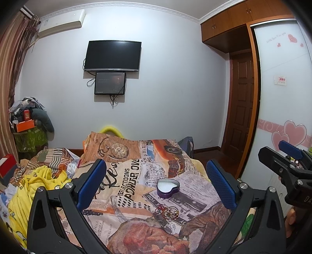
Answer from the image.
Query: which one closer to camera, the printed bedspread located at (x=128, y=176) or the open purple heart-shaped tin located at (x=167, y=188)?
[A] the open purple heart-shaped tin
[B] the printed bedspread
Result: [A] the open purple heart-shaped tin
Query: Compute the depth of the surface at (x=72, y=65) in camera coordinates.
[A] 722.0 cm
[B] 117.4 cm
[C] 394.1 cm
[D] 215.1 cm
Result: [B] 117.4 cm
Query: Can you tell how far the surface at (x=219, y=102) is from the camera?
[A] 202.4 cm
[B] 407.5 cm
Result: [A] 202.4 cm
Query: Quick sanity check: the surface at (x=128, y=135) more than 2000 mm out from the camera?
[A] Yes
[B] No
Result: [B] No
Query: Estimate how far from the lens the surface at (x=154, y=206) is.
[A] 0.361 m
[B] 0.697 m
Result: [A] 0.361 m
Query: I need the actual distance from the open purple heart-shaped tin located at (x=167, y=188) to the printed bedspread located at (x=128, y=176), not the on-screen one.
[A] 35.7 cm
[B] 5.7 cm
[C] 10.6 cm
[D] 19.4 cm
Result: [D] 19.4 cm
